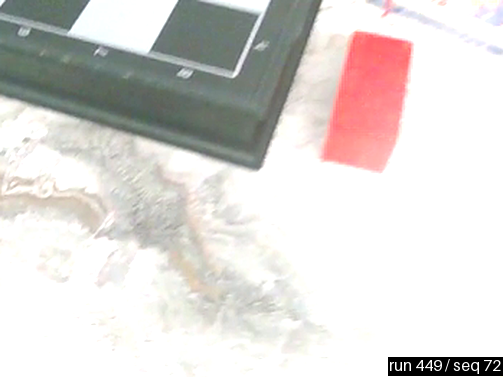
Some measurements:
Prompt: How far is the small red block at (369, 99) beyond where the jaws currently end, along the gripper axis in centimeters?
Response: 16.7 cm

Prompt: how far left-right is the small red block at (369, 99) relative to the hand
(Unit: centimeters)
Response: 6.8 cm to the right

